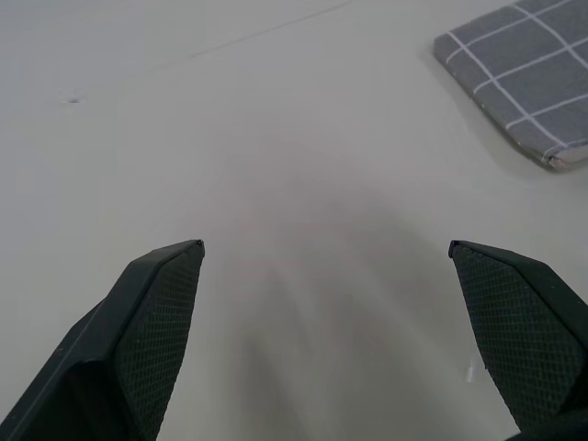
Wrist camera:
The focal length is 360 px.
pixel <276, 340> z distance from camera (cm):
13.4
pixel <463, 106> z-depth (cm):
19.9
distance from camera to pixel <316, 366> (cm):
12.7
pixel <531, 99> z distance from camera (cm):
18.4
